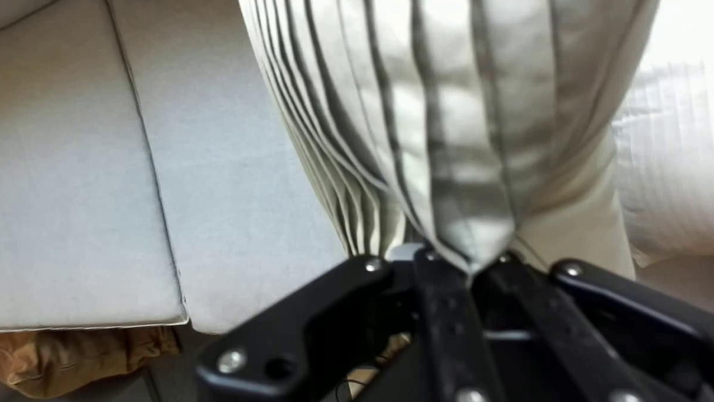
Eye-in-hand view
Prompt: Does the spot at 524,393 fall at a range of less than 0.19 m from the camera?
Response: yep

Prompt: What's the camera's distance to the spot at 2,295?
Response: around 0.952 m

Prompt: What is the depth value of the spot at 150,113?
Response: around 0.718 m

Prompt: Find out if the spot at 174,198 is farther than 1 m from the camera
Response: nope

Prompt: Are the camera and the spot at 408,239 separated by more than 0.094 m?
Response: yep

